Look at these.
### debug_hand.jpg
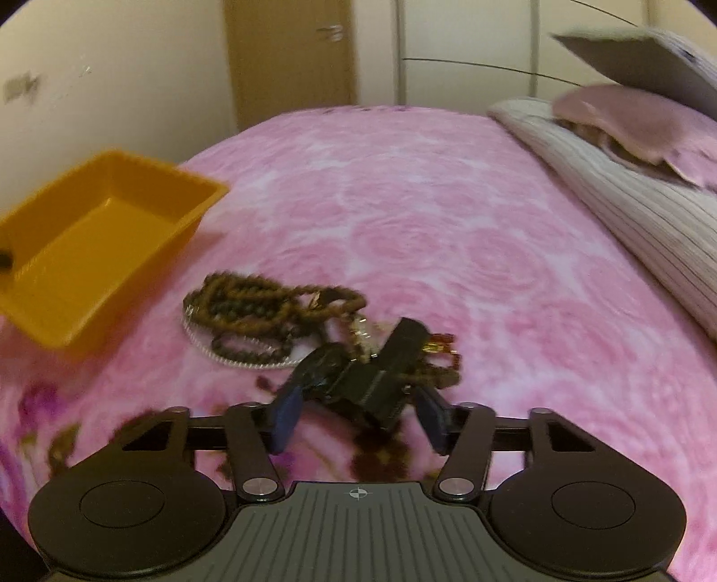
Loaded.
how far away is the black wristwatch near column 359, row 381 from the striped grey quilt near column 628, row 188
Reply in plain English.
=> That's roughly 16.9 inches.
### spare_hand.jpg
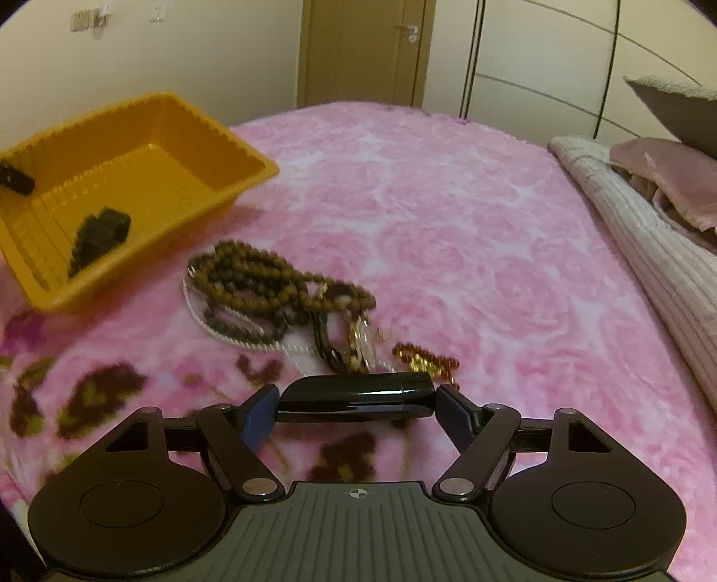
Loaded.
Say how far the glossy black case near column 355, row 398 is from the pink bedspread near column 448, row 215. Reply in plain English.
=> They're about 13.1 inches apart.
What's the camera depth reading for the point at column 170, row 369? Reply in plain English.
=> The camera is 6.6 inches from the point at column 170, row 369.
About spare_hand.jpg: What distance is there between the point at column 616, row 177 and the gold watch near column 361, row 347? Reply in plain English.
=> 26.1 inches
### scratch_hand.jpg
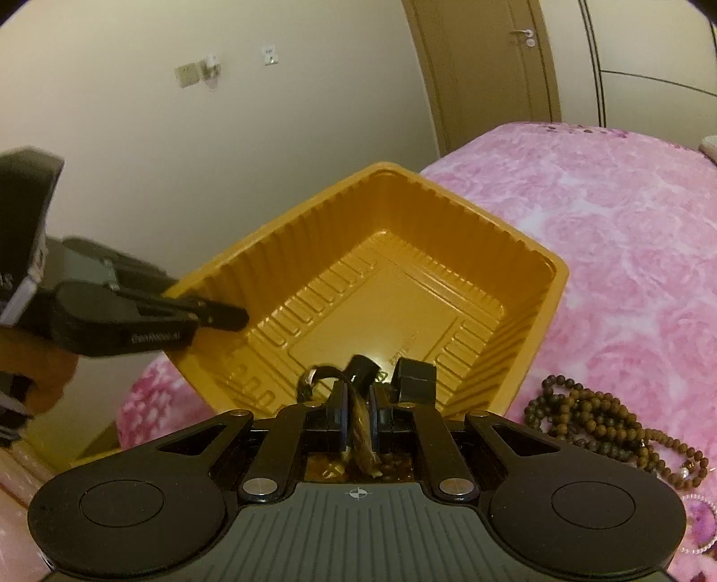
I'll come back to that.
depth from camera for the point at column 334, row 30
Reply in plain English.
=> 49.0 inches or so.
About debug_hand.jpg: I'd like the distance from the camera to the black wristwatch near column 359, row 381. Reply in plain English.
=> 6.5 inches or so.
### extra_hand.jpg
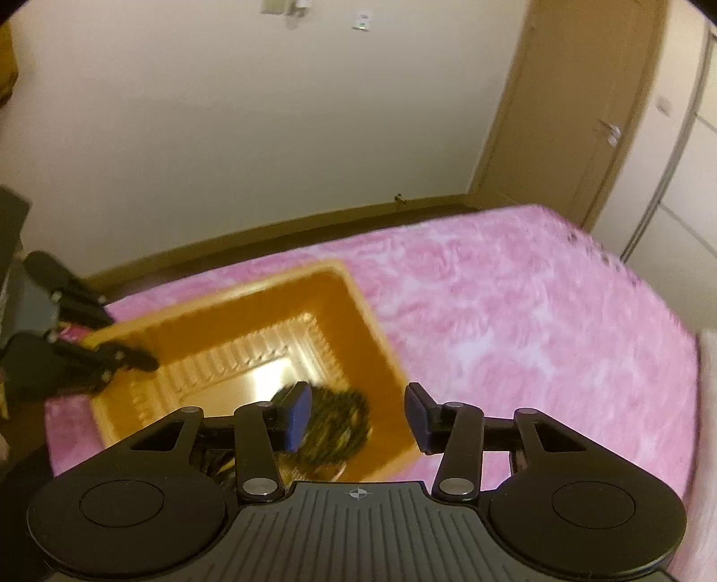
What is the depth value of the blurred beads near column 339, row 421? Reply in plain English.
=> It's about 12.3 inches away.
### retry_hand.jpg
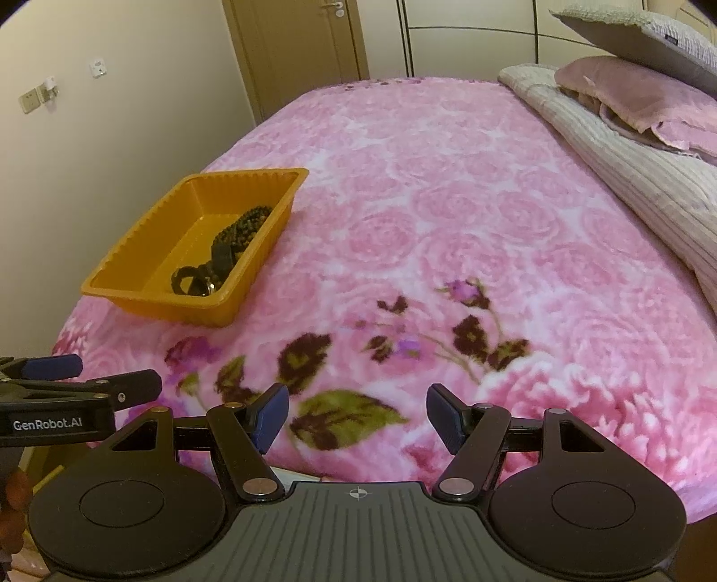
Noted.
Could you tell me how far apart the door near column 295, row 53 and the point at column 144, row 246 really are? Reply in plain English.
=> Straight line: 84.2 inches.
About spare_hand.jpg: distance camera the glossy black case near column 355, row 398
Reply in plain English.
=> 5.1 inches from the camera.
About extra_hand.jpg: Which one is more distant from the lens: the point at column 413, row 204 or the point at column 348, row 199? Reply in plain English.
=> The point at column 413, row 204.
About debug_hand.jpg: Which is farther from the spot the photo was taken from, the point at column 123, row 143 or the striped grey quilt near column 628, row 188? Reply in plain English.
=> The point at column 123, row 143 lies farther out.
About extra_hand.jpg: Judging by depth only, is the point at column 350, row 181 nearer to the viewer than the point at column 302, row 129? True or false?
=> false
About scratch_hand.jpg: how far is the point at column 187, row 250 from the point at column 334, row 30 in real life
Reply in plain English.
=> roughly 51.0 inches
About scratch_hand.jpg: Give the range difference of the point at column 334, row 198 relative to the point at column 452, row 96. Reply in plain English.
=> Close to -61.7 inches.
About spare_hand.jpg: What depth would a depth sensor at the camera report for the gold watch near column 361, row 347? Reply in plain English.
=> About 6.9 inches from the camera.
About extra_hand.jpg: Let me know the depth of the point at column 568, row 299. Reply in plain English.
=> I'd say 25.0 inches.
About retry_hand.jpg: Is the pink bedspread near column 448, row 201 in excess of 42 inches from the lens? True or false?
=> false
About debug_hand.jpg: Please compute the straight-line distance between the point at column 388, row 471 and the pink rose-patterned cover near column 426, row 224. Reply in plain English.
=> approx 11.5 inches
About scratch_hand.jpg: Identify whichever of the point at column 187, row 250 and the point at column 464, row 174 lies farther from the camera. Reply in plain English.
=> That's the point at column 187, row 250.
